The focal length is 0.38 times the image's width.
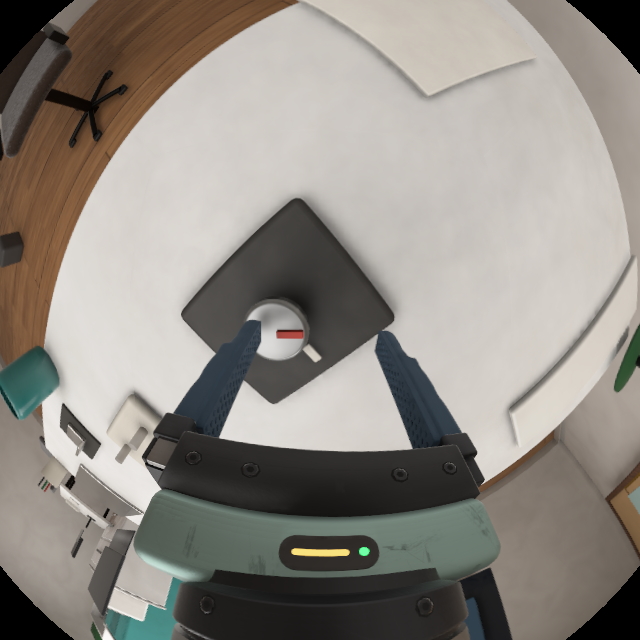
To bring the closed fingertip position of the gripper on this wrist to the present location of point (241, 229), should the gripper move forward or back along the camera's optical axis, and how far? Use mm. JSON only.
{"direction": "forward", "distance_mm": 27}

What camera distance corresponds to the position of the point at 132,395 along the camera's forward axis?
0.259 metres

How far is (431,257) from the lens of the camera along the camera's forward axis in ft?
0.669

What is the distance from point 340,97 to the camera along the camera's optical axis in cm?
15.0

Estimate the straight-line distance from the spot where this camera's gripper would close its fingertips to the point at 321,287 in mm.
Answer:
50

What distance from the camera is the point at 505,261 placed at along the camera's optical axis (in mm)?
202

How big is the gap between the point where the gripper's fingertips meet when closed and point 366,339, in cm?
6.6

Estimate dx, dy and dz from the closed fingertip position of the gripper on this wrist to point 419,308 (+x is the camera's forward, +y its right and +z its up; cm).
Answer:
(5.4, 9.7, 2.3)

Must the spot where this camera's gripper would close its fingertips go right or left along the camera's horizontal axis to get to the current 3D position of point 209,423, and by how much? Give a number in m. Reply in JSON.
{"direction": "left", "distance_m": 0.040}

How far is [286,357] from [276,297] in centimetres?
4.8

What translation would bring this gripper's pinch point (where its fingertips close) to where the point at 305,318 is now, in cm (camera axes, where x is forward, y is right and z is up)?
(1.2, -1.0, 1.3)

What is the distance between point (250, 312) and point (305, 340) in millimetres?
46

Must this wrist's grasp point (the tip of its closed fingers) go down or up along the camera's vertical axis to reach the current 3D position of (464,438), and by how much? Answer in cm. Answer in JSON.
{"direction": "down", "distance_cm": 3.2}

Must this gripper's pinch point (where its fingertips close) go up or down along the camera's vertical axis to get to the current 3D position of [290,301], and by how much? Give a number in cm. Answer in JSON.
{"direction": "up", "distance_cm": 2.5}

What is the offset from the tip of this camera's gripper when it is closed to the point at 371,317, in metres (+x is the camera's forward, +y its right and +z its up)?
(0.042, 0.045, 0.014)

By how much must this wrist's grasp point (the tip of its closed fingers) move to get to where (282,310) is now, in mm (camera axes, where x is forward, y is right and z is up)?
(6, -27, 18)

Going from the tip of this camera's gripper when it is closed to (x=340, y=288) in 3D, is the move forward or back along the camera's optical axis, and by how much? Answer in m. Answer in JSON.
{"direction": "forward", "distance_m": 0.032}

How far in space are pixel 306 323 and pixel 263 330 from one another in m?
0.033

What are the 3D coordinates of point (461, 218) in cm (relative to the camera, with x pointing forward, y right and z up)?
(18.9, 13.4, 9.6)

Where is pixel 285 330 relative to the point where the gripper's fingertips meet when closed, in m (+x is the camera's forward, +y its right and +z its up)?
(0.010, -0.025, 0.004)
